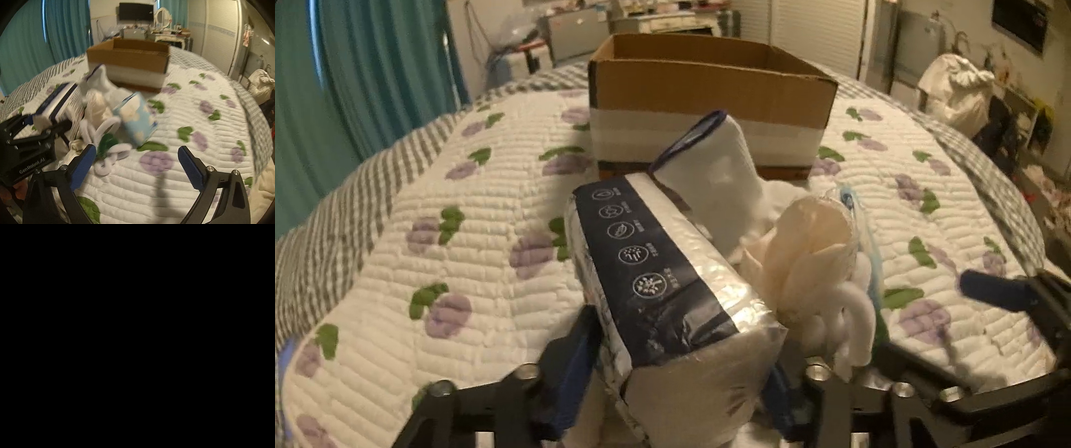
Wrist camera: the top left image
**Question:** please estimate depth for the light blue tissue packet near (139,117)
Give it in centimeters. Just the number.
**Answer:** 16.3

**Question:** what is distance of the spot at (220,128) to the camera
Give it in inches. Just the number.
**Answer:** 7.6

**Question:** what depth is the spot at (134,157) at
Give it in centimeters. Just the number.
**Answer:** 15.1

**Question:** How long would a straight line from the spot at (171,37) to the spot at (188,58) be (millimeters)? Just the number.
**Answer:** 1800

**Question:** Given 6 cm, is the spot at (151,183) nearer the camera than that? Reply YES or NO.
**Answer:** NO.

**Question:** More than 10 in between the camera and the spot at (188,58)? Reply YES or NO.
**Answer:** YES.

